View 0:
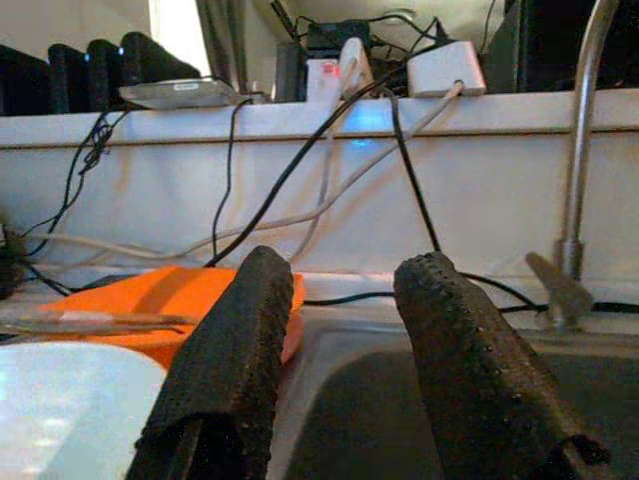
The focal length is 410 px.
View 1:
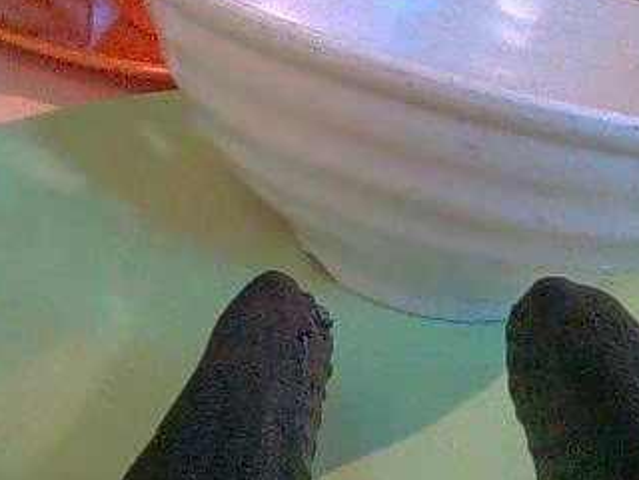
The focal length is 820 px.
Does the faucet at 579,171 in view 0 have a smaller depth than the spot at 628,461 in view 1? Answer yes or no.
No.

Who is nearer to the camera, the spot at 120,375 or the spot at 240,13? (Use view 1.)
The spot at 240,13.

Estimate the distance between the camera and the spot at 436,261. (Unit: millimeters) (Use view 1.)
Roughly 153 millimetres.

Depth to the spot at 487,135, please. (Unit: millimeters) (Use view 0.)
Roughly 440 millimetres.

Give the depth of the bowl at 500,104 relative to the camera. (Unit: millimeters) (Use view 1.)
Roughly 116 millimetres.

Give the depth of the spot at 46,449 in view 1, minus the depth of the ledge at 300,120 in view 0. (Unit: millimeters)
-323 millimetres.

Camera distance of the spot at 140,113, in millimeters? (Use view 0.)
Roughly 492 millimetres.

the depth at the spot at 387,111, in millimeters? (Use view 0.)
Roughly 434 millimetres.

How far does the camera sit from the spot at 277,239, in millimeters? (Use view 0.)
Roughly 499 millimetres.

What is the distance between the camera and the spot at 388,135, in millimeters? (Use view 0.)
Roughly 452 millimetres.

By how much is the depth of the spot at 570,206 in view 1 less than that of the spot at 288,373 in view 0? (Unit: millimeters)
203 millimetres.

